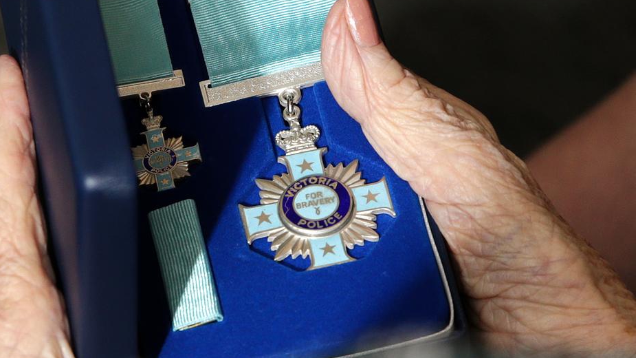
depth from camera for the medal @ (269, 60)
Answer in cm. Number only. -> 37.4
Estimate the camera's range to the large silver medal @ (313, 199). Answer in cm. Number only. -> 35.8
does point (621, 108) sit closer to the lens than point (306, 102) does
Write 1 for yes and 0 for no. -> 0
